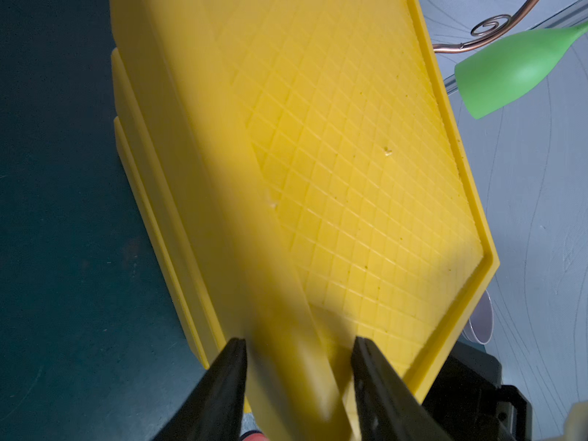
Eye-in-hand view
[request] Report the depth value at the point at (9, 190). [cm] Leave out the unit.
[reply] 20.3
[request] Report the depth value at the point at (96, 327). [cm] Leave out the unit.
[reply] 22.1
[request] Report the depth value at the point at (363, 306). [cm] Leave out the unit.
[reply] 9.1
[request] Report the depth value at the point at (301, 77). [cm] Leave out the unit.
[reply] 9.2
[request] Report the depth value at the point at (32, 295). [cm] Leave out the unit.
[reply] 20.3
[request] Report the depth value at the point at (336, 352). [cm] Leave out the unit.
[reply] 8.2
